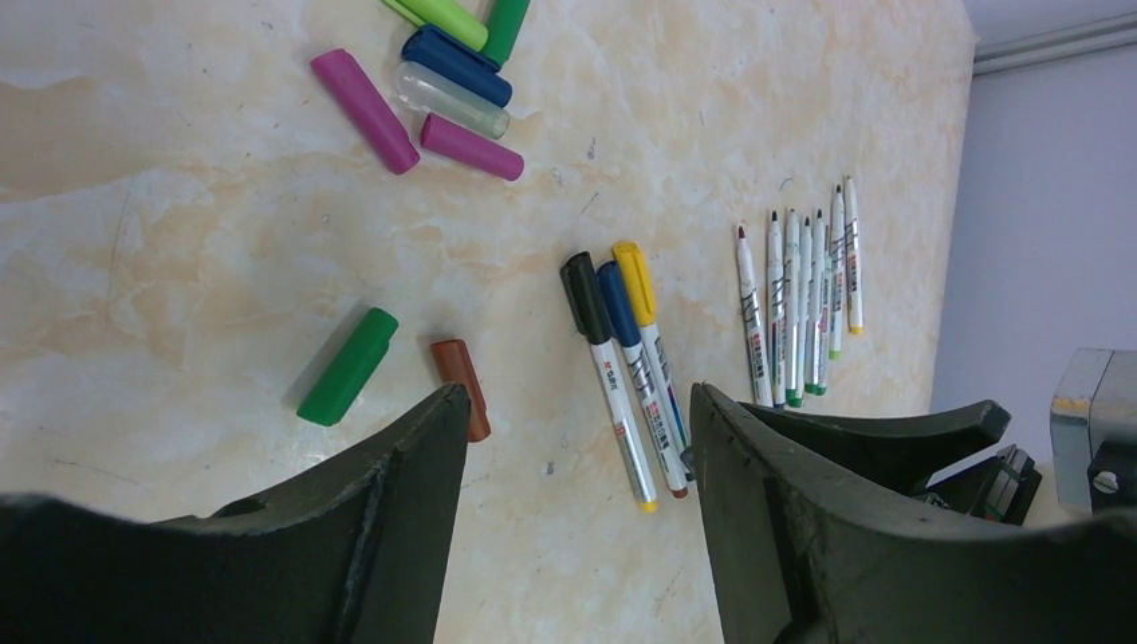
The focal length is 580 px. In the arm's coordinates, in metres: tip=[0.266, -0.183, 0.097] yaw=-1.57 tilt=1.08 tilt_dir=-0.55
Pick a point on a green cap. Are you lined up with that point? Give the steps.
Green cap: pixel (345, 376)
Where the gripper would land if lowered vertically: (415, 371)
Gap right in the image ≈ -0.029 m
Gap up in the image ≈ 0.002 m
Image right, in the arm's axes = (cos(yaw), sin(yaw)) = (cos(-1.57), sin(-1.57)) = (0.001, -1.000)
Image up, in the arm's axes = (-sin(yaw), cos(yaw)) = (1.000, 0.001)
Move = gap right * image right + gap up * image up = -0.029 * (0.001, -1.000) + 0.002 * (1.000, 0.001) = (0.002, 0.029) m
New position = tip + move = (0.266, -0.183) + (0.002, 0.029) = (0.268, -0.154) m
Distance to move = sqrt(0.002^2 + 0.029^2) = 0.029 m
Lined up (within 0.02 m)? 0.029 >= 0.02, so no
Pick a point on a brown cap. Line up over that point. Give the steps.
Brown cap: pixel (452, 356)
Where the gripper would land if lowered vertically: (415, 371)
Gap right in the image ≈ 0.010 m
Gap up in the image ≈ 0.006 m
Image right, in the arm's axes = (cos(yaw), sin(yaw)) = (cos(-1.57), sin(-1.57)) = (0.001, -1.000)
Image up, in the arm's axes = (-sin(yaw), cos(yaw)) = (1.000, 0.001)
Move = gap right * image right + gap up * image up = 0.010 * (0.001, -1.000) + 0.006 * (1.000, 0.001) = (0.006, -0.010) m
New position = tip + move = (0.266, -0.183) + (0.006, -0.010) = (0.272, -0.193) m
Distance to move = sqrt(0.006^2 + (-0.010)^2) = 0.012 m
Lined up already (within 0.02 m)? 0.012 < 0.02, so yes
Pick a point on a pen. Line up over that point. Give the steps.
Pen: pixel (578, 278)
Where the gripper would land if lowered vertically: (415, 371)
Gap right in the image ≈ 0.073 m
Gap up in the image ≈ 0.037 m
Image right, in the arm's axes = (cos(yaw), sin(yaw)) = (cos(-1.57), sin(-1.57)) = (0.001, -1.000)
Image up, in the arm's axes = (-sin(yaw), cos(yaw)) = (1.000, 0.001)
Move = gap right * image right + gap up * image up = 0.073 * (0.001, -1.000) + 0.037 * (1.000, 0.001) = (0.037, -0.073) m
New position = tip + move = (0.266, -0.183) + (0.037, -0.073) = (0.303, -0.256) m
Distance to move = sqrt(0.037^2 + (-0.073)^2) = 0.082 m
Lined up already (within 0.02 m)? 0.082 >= 0.02, so no
